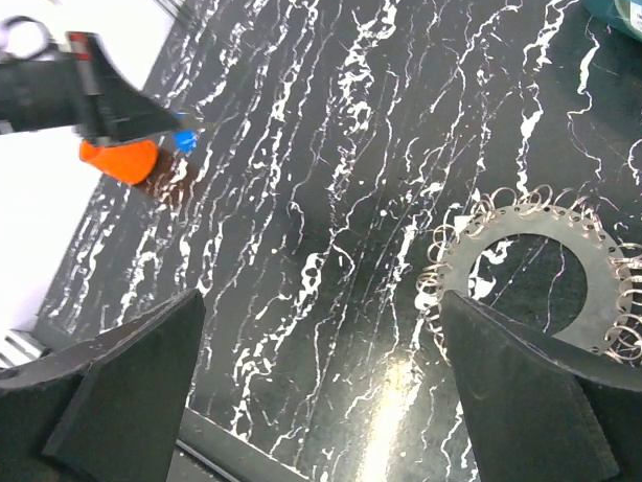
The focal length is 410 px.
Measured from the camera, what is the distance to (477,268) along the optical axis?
345 millimetres

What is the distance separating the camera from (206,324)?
0.486 metres

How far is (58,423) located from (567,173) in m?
0.373

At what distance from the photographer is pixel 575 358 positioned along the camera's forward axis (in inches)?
3.22

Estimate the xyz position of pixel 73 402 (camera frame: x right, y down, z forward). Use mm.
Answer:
(-44, 29, 72)

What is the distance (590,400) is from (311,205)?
41.1 centimetres

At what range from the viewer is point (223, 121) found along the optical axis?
2.024 feet

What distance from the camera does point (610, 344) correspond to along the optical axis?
10.90 inches

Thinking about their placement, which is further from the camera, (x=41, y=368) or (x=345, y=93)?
(x=345, y=93)

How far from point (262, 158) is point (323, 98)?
0.357 feet

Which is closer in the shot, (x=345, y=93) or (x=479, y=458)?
(x=479, y=458)

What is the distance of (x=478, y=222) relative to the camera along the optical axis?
35.5 cm

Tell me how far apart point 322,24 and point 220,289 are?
1.282 ft

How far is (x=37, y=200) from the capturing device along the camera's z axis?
28.99 inches

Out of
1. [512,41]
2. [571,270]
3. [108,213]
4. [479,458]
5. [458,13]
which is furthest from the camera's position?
[108,213]

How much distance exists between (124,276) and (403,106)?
460 mm

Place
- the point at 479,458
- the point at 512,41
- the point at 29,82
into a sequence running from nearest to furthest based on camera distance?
1. the point at 479,458
2. the point at 29,82
3. the point at 512,41

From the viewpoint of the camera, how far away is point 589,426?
0.212 ft

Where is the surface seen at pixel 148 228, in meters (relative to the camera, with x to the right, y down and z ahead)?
(-0.260, -0.019, 0.620)

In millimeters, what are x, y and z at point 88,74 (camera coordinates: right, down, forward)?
(-202, -145, 356)

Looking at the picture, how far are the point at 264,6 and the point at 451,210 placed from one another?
513 mm

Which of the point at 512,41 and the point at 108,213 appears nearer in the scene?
the point at 512,41

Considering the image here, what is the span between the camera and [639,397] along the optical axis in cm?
5.4
